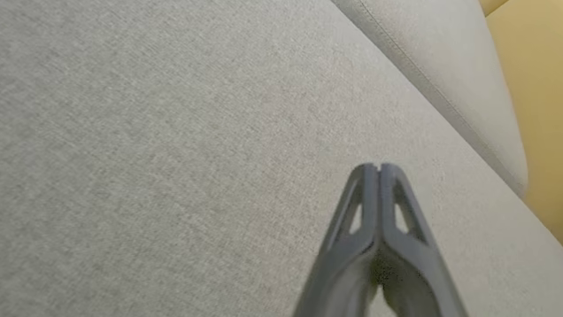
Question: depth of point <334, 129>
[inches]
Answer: Approximately 12in.

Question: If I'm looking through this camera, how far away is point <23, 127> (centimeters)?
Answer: Approximately 18cm.

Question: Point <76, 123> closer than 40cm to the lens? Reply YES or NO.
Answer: YES.

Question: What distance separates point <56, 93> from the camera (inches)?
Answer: Approximately 8in.

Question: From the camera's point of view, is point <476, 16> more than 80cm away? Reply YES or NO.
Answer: YES.

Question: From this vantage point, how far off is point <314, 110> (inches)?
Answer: Approximately 12in.

